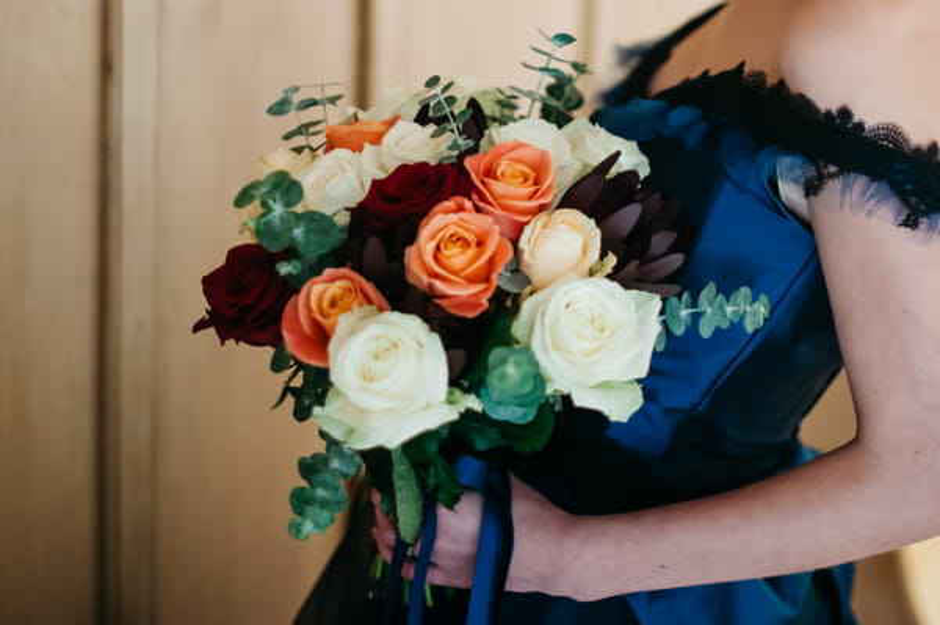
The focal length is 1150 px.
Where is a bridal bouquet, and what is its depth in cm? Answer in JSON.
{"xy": [453, 278], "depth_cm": 61.4}
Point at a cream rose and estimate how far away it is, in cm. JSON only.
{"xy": [386, 381], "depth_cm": 59.0}
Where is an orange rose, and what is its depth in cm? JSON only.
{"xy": [458, 257], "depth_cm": 61.8}
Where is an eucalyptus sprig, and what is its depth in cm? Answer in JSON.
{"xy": [290, 223], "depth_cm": 63.7}
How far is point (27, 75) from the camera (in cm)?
98.2
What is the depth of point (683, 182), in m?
0.78
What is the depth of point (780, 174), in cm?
71.6
